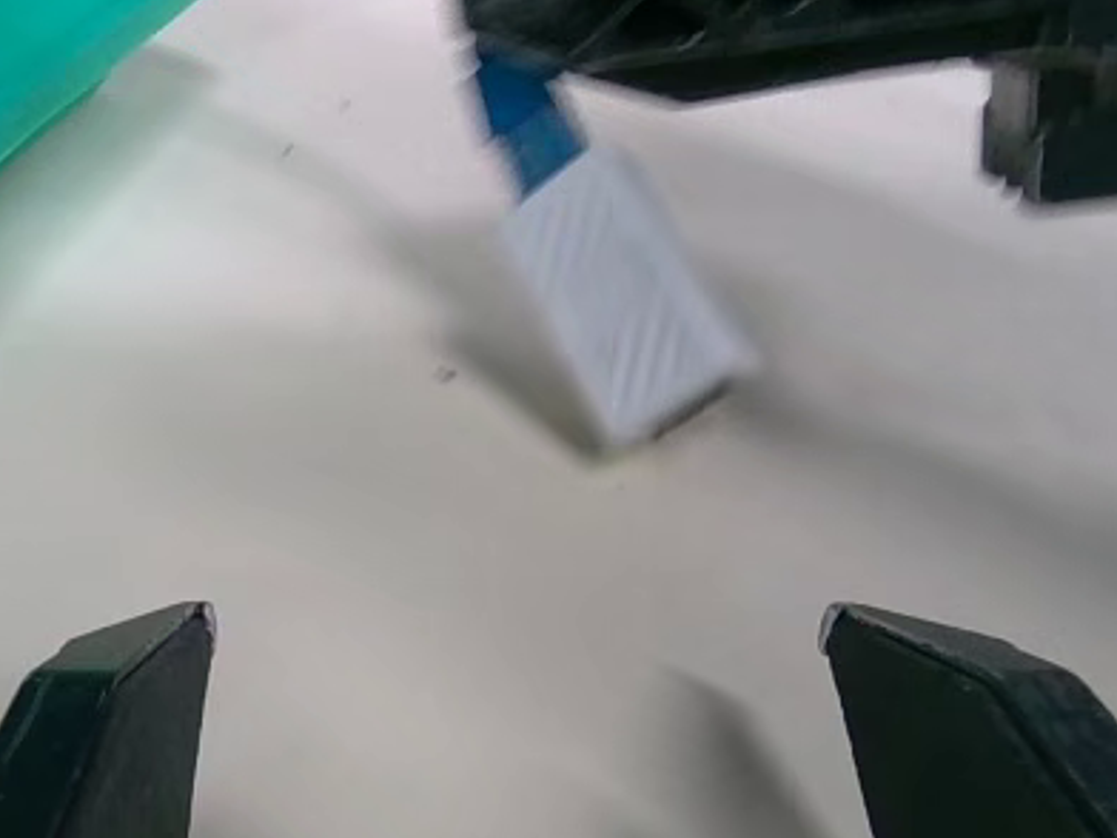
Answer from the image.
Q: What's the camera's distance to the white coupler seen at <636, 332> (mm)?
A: 149
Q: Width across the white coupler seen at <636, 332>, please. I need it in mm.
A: 19
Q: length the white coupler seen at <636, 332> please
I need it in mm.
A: 36
